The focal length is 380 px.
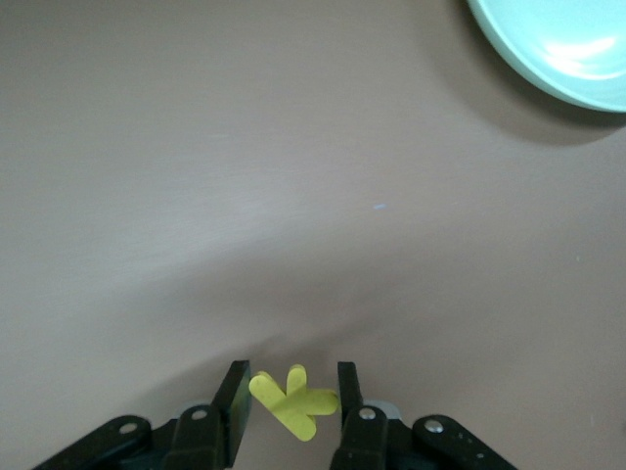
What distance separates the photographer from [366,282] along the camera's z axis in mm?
214

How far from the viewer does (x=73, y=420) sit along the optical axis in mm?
188

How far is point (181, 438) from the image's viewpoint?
0.102 metres

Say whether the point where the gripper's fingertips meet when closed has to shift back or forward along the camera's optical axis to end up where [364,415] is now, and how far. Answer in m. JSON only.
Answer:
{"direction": "back", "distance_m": 0.050}

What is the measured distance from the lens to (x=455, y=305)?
0.725 ft

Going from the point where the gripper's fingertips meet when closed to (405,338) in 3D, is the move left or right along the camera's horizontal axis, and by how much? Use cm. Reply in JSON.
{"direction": "right", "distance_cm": 6.1}

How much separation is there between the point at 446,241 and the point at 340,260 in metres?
0.064

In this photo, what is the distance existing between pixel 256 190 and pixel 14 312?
0.135 m

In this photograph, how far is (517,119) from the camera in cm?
23.3

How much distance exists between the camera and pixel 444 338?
21.9cm

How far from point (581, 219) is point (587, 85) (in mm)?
81

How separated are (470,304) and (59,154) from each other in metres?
0.240

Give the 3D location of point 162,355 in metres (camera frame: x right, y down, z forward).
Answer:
(-0.080, 0.061, 0.196)

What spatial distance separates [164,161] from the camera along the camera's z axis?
20.1cm

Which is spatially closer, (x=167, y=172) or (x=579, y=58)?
(x=167, y=172)

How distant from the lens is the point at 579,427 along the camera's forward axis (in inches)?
9.02

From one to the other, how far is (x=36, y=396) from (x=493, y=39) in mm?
301

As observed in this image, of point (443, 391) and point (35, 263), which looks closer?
point (35, 263)

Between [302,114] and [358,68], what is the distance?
44mm

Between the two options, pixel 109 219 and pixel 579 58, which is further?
pixel 579 58

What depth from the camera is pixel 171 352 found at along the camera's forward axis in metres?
0.197

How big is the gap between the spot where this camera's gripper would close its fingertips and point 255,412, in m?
0.053

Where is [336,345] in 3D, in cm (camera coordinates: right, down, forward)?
(1.2, 5.9, 21.0)

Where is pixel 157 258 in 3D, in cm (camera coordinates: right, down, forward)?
(-8.3, 1.0, 19.8)

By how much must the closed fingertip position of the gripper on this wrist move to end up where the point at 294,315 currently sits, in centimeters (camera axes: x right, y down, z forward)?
(-0.1, -2.1, 4.3)
